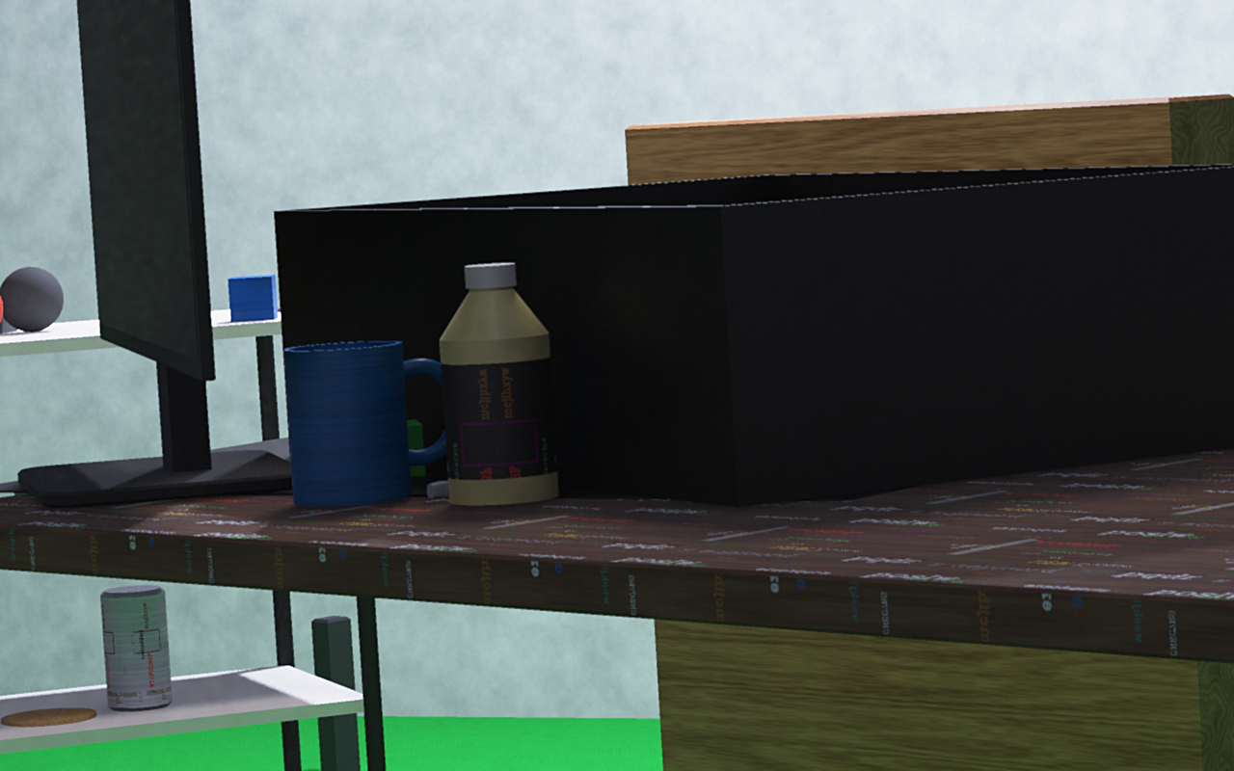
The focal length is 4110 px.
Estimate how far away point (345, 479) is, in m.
2.46
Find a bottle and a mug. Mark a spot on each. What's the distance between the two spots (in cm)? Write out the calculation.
Bottle: at (497, 395), depth ≈ 241.1 cm
Mug: at (352, 422), depth ≈ 246.1 cm
Gap in the image plane ≈ 9.0 cm
Depth gap = 246.1 − 241.1 = 5.0 cm
Distance = √(gap in the image plane² + depth gap²) = √(9.0² + 5.0²) = 10.3 cm
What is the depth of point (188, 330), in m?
2.44
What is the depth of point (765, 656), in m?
4.30
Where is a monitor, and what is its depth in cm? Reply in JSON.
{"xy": [151, 257], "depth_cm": 259.4}
